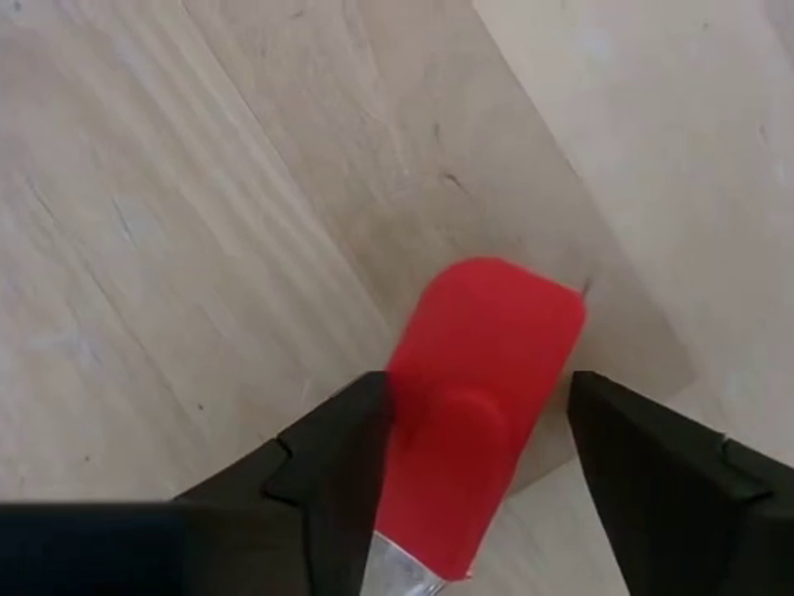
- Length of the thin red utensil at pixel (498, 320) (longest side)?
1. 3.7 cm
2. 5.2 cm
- 2
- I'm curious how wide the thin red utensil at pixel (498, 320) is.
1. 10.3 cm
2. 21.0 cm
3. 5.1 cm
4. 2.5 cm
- 4
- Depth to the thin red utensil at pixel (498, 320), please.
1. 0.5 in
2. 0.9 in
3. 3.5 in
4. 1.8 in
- 3
